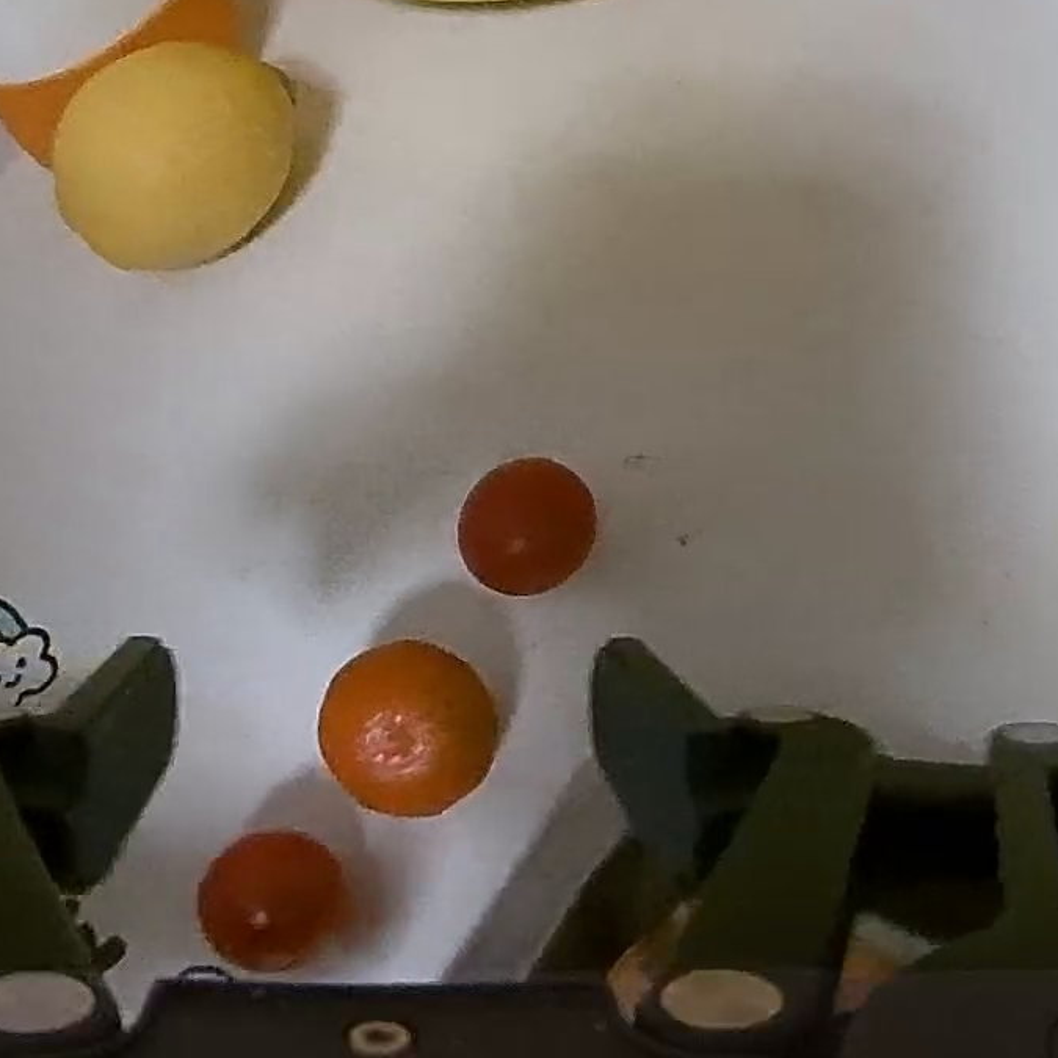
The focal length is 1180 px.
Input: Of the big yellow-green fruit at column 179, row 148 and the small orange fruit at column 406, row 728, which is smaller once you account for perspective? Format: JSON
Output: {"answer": "small orange fruit"}
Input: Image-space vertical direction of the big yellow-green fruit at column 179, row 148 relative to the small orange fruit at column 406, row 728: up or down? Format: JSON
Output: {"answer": "up"}
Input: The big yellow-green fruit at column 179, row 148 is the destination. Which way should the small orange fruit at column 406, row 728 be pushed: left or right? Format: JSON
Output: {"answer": "left"}
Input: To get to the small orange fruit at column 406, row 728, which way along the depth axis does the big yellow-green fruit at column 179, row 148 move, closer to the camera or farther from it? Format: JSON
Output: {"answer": "closer"}
